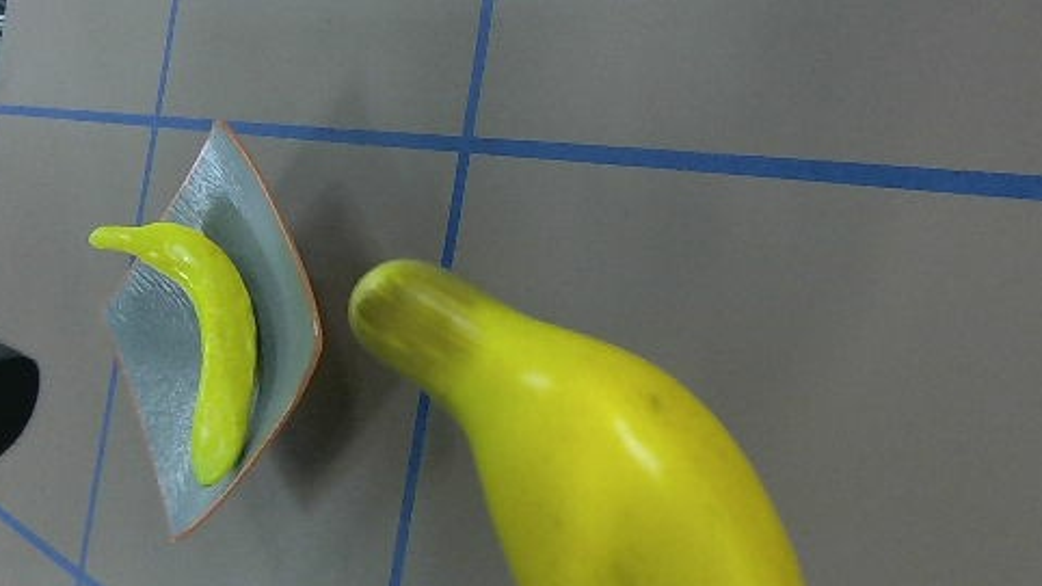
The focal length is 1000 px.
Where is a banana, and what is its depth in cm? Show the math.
Pixel: (638, 526)
Edges: (508, 559), (738, 445)
Apparent size = sqrt((738 - 508)**2 + (559 - 445)**2) = 257 px
Actual size ~ 3.6 cm
Depth = focal length * actual size / apparent size = 1000 * 3.6 / 257 = 14.0 cm
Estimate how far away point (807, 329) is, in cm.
45.0
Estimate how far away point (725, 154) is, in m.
0.489
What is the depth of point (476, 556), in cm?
56.5
